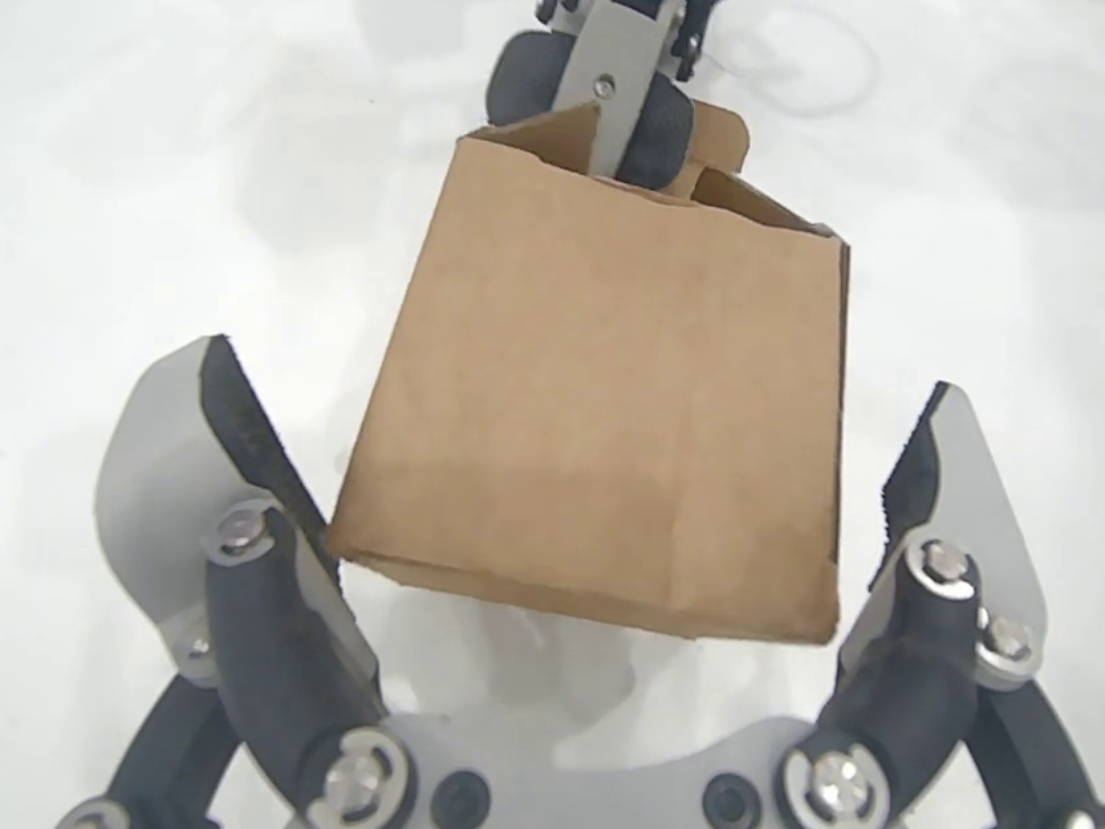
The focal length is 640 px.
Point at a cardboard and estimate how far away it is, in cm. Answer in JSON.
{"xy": [604, 421], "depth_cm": 10.2}
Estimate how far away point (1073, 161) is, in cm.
27.7
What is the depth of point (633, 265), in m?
0.115
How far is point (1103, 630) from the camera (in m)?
0.192
